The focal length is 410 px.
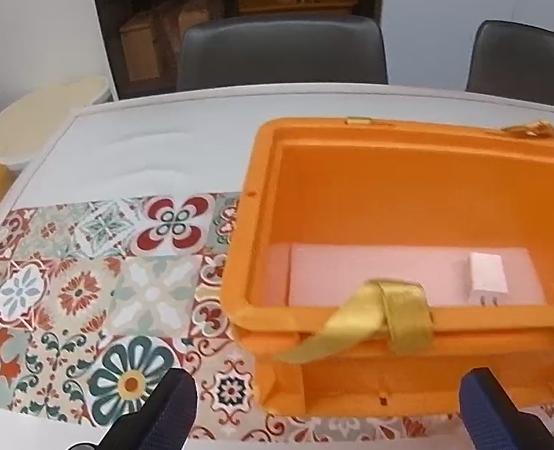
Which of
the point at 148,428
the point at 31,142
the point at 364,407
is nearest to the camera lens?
the point at 148,428

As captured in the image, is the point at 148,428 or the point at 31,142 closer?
the point at 148,428

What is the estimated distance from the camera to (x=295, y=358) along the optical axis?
0.660 ft

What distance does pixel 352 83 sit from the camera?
2.240 ft

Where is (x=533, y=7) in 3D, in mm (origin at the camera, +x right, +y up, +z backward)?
(708, 664, -876)

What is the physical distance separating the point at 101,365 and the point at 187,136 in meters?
0.37

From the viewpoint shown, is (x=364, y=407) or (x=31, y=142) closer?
(x=364, y=407)

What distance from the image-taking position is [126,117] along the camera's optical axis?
672 millimetres

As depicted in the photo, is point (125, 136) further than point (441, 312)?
Yes

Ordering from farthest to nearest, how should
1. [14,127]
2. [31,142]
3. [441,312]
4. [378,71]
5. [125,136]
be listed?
[14,127] > [31,142] > [378,71] > [125,136] > [441,312]

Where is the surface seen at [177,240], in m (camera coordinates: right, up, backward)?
(-0.111, -0.016, -0.441)

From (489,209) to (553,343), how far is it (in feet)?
0.59

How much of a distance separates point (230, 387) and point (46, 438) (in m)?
0.18

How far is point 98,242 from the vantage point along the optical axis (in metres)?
0.45

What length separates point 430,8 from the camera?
3.085 feet

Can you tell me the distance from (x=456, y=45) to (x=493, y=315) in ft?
3.54

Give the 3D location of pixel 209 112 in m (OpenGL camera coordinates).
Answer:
(-0.113, 0.188, -0.648)

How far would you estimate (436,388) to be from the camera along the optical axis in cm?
27.0

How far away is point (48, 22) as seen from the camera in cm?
133.5

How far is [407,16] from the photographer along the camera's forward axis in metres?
0.97

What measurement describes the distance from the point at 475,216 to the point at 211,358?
277 mm

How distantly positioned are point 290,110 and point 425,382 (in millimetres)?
481

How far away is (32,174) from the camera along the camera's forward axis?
581 mm
